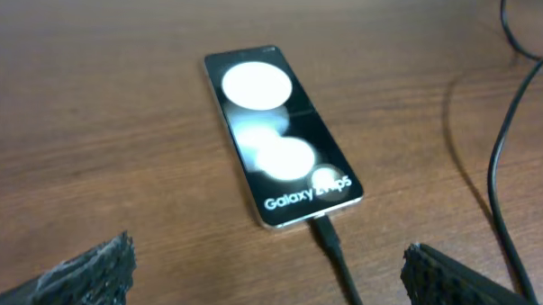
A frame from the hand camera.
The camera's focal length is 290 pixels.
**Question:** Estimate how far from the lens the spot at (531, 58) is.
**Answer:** approx. 31.4 cm

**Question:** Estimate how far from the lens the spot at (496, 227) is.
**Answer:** approx. 18.8 cm

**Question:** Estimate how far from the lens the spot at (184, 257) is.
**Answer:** approx. 16.2 cm

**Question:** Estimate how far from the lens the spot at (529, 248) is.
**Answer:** approx. 18.2 cm

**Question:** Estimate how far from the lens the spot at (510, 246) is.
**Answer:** approx. 18.0 cm

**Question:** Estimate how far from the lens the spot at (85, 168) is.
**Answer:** approx. 18.9 cm

